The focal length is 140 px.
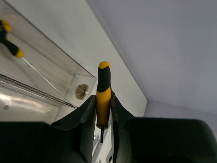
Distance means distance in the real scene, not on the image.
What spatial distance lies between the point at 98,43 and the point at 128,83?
293 millimetres

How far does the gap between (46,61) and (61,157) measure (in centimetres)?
24.9

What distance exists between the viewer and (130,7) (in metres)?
0.33

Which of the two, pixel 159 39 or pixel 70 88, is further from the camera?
pixel 159 39

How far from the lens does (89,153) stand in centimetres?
9.3

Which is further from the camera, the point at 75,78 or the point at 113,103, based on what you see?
the point at 75,78

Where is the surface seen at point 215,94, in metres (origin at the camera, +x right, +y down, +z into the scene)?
(0.471, 0.055, 0.591)

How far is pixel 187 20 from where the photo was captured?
0.31 m

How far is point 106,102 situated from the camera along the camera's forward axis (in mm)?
127

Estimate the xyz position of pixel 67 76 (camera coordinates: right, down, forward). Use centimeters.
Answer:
(-9.6, -1.2, 31.4)

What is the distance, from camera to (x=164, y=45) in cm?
41.5

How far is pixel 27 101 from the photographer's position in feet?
0.79

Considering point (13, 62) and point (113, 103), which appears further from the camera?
point (13, 62)

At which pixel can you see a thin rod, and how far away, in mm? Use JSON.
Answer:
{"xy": [103, 89], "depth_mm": 131}

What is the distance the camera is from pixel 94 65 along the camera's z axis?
0.40m

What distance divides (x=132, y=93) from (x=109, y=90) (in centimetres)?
57.4

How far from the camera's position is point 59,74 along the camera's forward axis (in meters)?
0.30

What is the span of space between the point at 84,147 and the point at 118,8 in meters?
0.35
